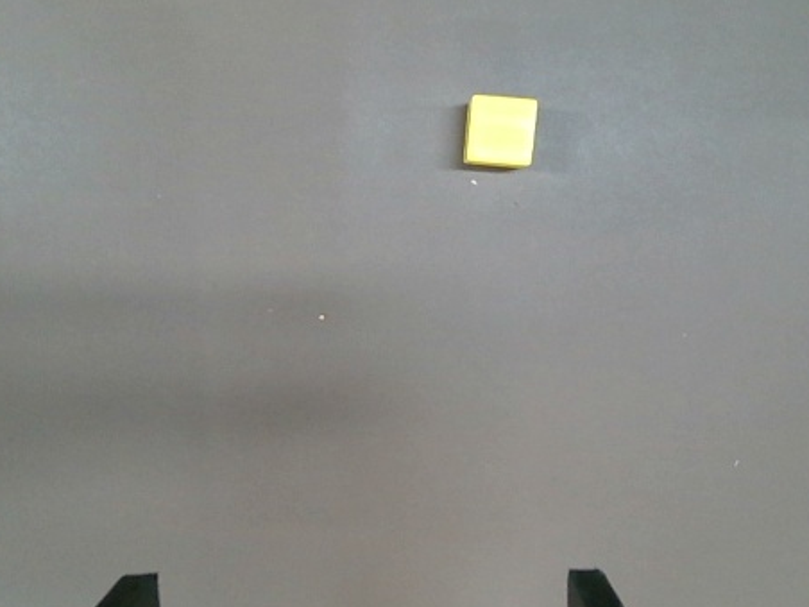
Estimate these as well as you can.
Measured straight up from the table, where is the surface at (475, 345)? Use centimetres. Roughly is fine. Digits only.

0

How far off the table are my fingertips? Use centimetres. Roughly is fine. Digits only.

44

